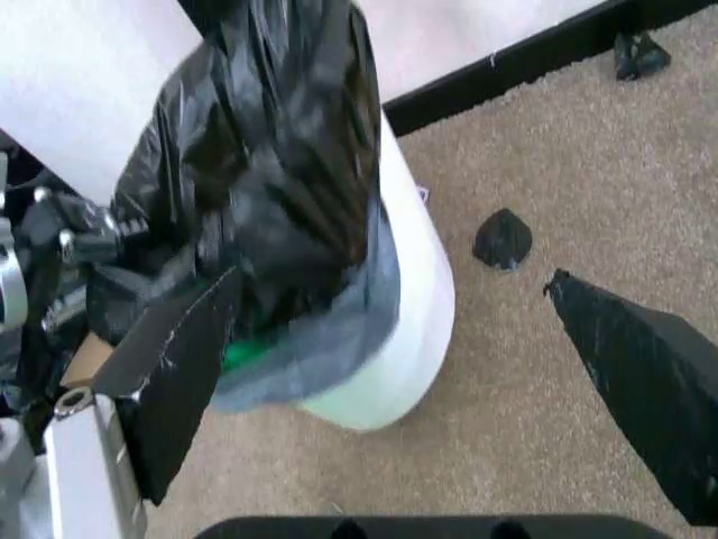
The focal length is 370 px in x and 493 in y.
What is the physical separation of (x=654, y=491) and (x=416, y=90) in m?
0.440

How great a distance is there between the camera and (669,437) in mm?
76

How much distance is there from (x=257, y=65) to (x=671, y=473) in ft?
1.000

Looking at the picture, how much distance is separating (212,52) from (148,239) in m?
0.139

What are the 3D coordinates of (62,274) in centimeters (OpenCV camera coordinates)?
(-21.5, 0.2, 26.6)

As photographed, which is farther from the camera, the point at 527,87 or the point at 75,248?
the point at 527,87

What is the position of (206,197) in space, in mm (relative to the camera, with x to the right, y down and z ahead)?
(-138, -51, 340)

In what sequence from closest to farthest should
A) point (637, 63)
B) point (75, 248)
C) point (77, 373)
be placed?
1. point (75, 248)
2. point (637, 63)
3. point (77, 373)

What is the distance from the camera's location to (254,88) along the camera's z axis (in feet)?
0.990

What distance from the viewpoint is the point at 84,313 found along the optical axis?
0.291 metres

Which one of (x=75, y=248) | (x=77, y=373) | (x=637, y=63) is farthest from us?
(x=77, y=373)

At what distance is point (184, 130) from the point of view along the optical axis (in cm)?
32.9

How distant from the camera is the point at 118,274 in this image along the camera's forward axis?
29.5 centimetres

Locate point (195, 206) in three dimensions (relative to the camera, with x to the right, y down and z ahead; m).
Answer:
(-0.148, -0.045, 0.339)

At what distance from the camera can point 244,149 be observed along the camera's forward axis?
0.328m

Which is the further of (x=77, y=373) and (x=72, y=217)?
(x=77, y=373)

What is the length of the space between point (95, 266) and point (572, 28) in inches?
22.09

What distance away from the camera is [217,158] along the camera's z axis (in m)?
0.333

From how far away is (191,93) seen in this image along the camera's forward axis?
0.324 metres

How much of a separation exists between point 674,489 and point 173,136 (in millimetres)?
374

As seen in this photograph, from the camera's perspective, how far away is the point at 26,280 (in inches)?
9.78

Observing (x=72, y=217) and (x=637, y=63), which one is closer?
(x=72, y=217)
